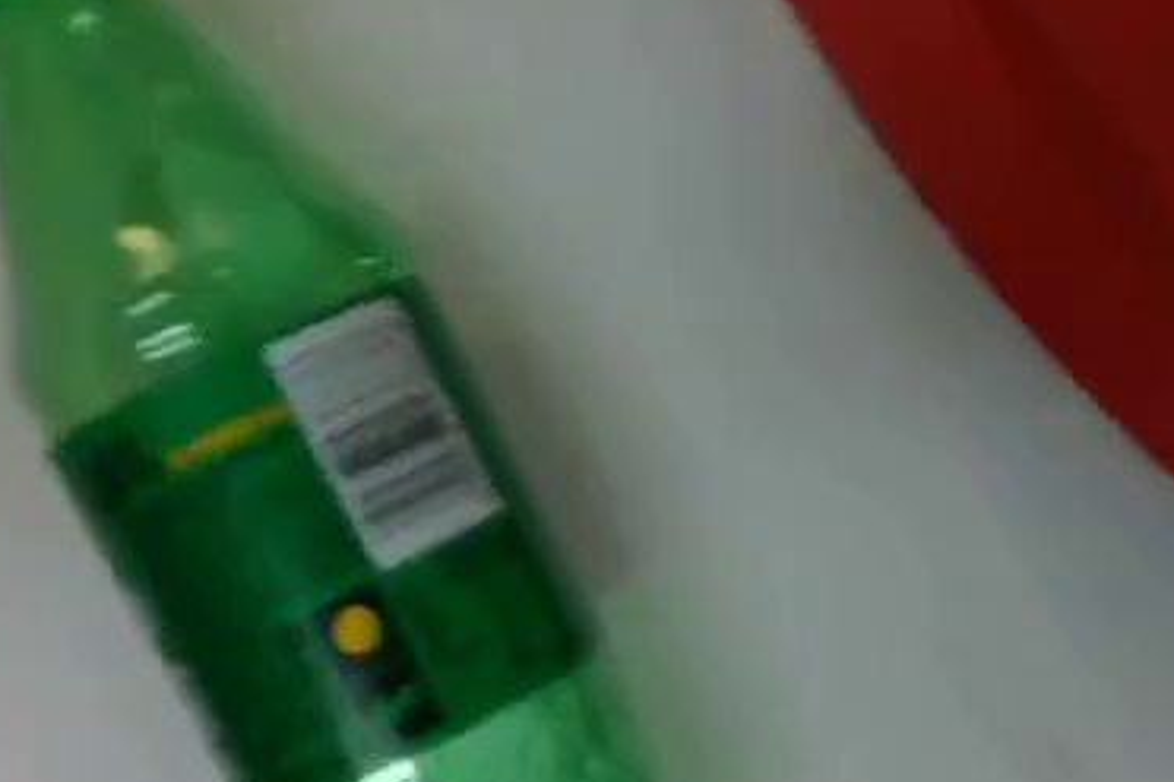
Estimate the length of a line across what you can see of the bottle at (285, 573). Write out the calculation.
True span ≈ 5.8 cm
Opposite edges: (156, 645), (505, 451)
Apparent span = √((505 - 156)² + (645 - 451)²) = 399 px
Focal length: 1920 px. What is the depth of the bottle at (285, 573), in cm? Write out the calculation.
Distance = focal length × true span / apparent span = 1920 × 5.8 / 399 = 27.9 cm
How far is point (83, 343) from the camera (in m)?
0.272
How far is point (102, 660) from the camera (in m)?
0.326
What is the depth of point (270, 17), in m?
0.315
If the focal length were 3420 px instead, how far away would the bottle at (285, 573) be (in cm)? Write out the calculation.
Distance = focal length × true span / apparent span = 3420 × 5.8 / 399 = 49.7 cm
